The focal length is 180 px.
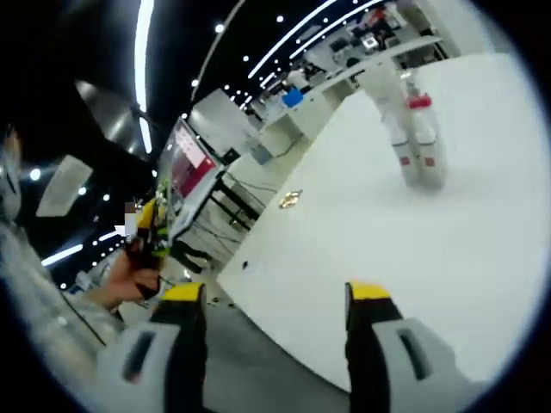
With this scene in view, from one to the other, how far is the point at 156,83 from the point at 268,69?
4048mm

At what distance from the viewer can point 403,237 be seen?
194 mm

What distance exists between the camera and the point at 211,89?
4.04 metres

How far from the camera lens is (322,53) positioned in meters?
3.96

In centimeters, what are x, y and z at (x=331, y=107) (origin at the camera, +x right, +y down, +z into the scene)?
(81.8, -143.6, 226.8)

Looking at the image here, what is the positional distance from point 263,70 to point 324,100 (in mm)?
4024

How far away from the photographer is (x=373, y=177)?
12.49 inches

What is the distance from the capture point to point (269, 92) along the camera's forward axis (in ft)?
16.00

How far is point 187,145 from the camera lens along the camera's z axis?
563mm

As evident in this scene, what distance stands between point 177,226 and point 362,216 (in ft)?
1.71

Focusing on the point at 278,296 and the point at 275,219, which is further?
the point at 275,219

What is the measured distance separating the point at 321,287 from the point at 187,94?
4.65m

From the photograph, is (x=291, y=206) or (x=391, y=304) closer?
(x=391, y=304)

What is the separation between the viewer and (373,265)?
0.669 feet

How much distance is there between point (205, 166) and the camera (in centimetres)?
58.3

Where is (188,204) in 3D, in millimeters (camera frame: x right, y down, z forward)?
(-326, -4, 616)

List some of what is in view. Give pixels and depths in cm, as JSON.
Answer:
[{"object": "table", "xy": [362, 241], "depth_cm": 24.5}]

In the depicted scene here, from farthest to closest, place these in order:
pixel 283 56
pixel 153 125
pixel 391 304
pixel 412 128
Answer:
1. pixel 283 56
2. pixel 153 125
3. pixel 412 128
4. pixel 391 304
